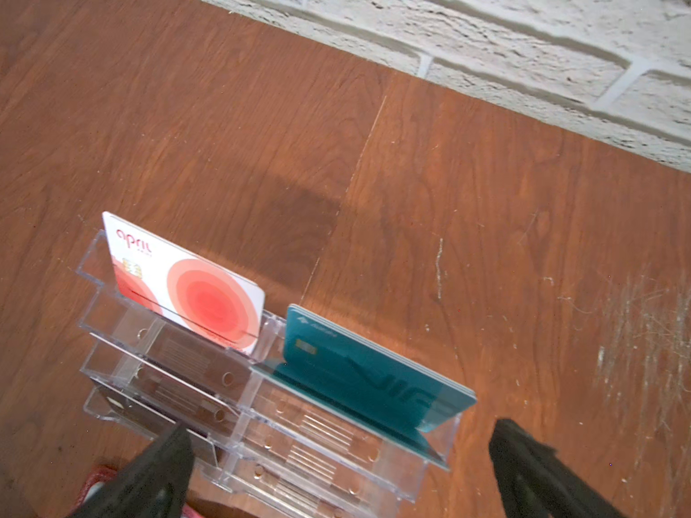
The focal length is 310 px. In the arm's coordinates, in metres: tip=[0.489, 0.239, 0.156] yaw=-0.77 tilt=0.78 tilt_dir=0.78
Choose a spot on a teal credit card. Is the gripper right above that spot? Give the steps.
Teal credit card: pixel (396, 398)
Where the gripper would land: (334, 397)
Error right in the image ≈ 0.028 m
Error up in the image ≈ 0.007 m
Image right, in the arm's axes = (cos(yaw), sin(yaw)) = (cos(-0.77), sin(-0.77)) = (0.718, -0.696)
Image up, in the arm's axes = (-sin(yaw), cos(yaw)) = (0.696, 0.718)
Move = error right · image right + error up · image up = 0.028 · (0.718, -0.696) + 0.007 · (0.696, 0.718) = (0.025, -0.014) m
New position = tip + move = (0.489, 0.239) + (0.025, -0.014) = (0.514, 0.225) m
Length of the move = √(0.025² + (-0.014)²) = 0.029 m
Lined up (within 0.02 m)? 0.029 ≥ 0.02, so no
